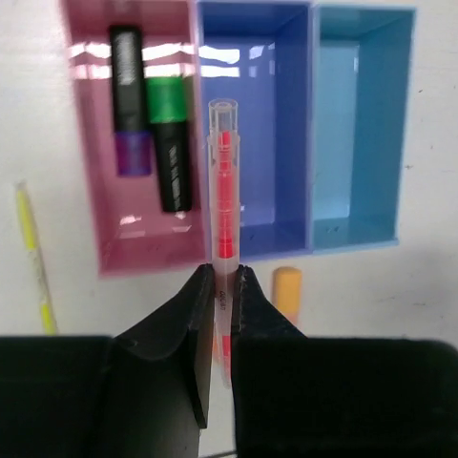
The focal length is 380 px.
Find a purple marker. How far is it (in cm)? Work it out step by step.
Pixel: (134, 142)
Opposite edges: (124, 26), (135, 175)
Apparent size = √((135 − 124)² + (175 − 26)²) = 149 px
Actual size ≈ 10.4 cm
Distance = focal length × actual size / apparent size = 380 × 10.4 / 149 = 26.5 cm
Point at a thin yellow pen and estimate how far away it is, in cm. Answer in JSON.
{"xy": [23, 205], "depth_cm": 28.8}
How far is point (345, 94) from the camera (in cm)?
32.3
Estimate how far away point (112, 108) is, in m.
0.273
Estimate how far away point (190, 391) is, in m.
0.069
